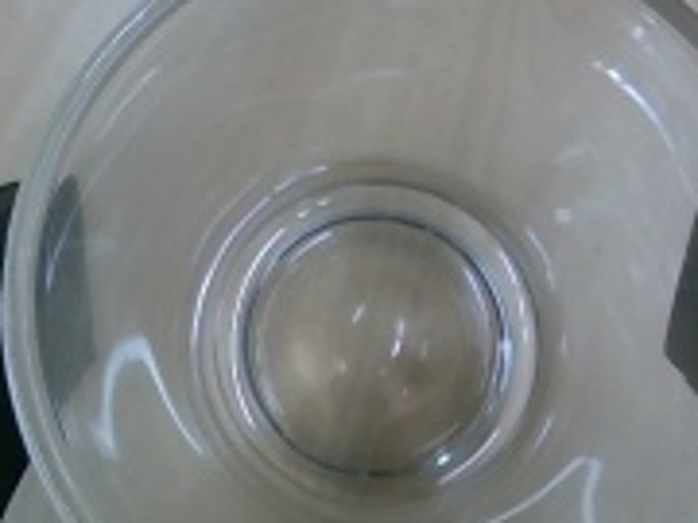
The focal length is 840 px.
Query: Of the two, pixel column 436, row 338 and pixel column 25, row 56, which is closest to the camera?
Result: pixel column 436, row 338
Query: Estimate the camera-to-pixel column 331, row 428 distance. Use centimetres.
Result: 13.7
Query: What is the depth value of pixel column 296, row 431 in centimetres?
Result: 13.6
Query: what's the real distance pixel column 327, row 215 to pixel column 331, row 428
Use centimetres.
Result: 3.6
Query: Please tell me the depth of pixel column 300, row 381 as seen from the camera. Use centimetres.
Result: 14.0
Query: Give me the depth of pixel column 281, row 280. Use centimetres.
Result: 14.5
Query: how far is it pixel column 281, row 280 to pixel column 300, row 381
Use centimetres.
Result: 1.7
